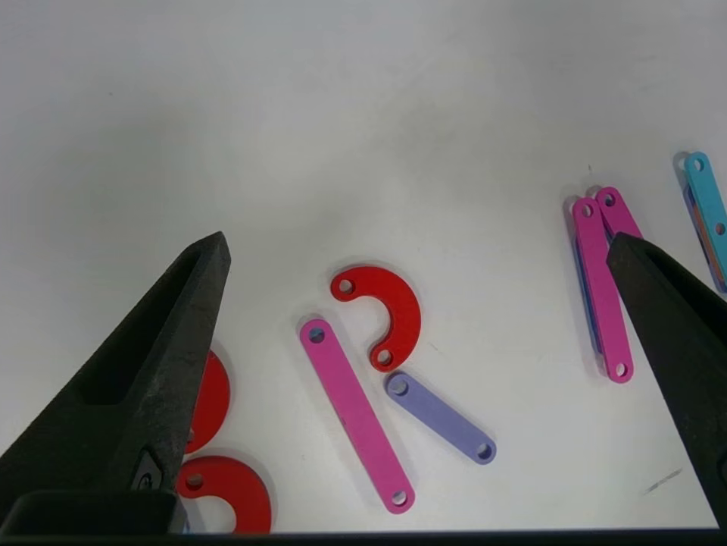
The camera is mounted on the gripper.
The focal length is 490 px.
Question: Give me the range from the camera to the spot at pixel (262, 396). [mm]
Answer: Around 298 millimeters.

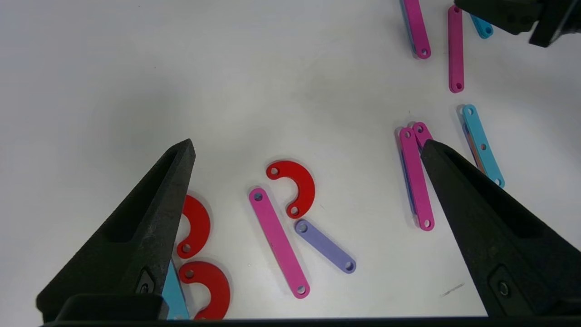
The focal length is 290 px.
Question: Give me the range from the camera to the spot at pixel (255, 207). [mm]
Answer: Around 323 millimeters.

